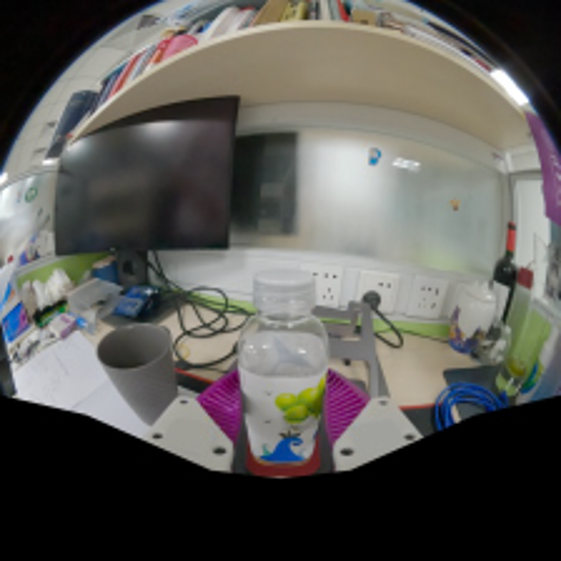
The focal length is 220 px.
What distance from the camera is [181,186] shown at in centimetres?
35.6

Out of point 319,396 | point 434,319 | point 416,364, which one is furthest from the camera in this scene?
point 434,319

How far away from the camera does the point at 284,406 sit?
0.338 ft

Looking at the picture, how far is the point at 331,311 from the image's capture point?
1.188 feet

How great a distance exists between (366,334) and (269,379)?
10.05 inches

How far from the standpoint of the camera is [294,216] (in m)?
0.428

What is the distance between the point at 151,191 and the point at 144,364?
12.75 inches

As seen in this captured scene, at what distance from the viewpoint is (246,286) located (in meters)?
0.471

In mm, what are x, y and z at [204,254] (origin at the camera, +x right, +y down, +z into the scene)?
(-177, -57, 475)

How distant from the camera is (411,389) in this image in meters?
0.251

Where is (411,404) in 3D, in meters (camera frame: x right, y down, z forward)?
(0.179, 0.172, 0.222)

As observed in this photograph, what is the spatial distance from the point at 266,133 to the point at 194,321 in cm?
42.9

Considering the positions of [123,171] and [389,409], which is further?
[123,171]

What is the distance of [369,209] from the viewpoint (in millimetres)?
388

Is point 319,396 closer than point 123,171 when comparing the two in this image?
Yes

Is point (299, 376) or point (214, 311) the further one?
point (214, 311)

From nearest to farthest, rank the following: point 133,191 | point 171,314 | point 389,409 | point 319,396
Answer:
point 389,409 < point 319,396 < point 133,191 < point 171,314

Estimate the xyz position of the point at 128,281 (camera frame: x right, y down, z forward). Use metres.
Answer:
(-0.394, 0.006, 0.462)

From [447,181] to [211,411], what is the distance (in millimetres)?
520

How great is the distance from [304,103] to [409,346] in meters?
0.535

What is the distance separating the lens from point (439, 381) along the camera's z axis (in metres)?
0.253

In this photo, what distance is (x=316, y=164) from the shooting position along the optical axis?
388 millimetres

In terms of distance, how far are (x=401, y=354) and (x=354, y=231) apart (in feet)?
0.829
